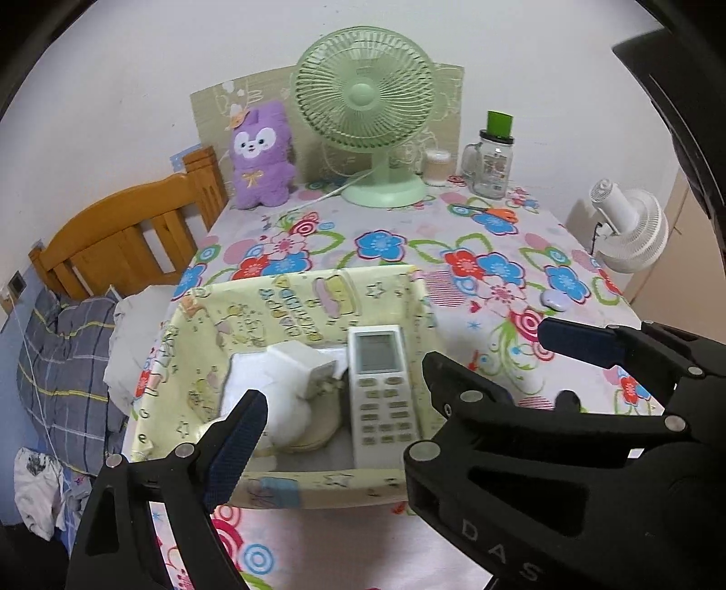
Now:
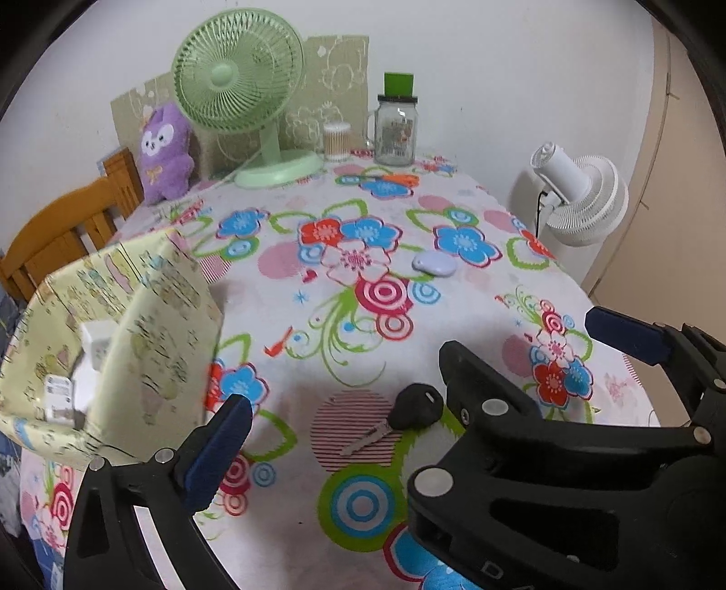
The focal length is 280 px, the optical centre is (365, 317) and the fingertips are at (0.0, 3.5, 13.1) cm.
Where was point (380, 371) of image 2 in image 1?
[542, 383]
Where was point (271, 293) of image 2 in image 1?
[448, 320]
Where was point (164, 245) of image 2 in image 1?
[412, 281]
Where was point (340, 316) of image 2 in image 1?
[508, 342]
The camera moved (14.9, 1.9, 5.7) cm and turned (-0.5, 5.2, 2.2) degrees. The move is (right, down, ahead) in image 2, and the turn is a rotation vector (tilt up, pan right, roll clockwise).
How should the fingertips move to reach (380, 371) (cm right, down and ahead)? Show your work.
Same point in image 1: (542, 383)
Lens distortion: too large to triangulate
Depth by eye ≈ 19.5 cm
Right of the camera = (x - centre x) · depth / focal length = (380 - 365) · 19.5 / 280 = 1.0 cm
Down from the camera = (y - centre y) · depth / focal length = (371 - 317) · 19.5 / 280 = 3.8 cm
From the fingertips = (right, down, depth) - fingertips = (1.0, 3.8, 19.5) - (0.0, 3.5, 13.1) = (1.0, 0.3, 6.4) cm
Would the fingertips close on that exact spot? no
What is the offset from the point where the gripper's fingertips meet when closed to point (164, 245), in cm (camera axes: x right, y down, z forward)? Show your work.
Same point in image 1: (412, 281)
Lens distortion: too large to triangulate
Depth by eye ≈ 13.9 cm
Right of the camera ≈ -12.8 cm
Down from the camera ≈ -4.6 cm
From the fingertips = (right, down, depth) - fingertips = (-12.8, -4.6, 13.9) - (0.0, 3.5, 13.1) = (-12.8, -8.1, 0.8) cm
Would the fingertips close on that exact spot? no
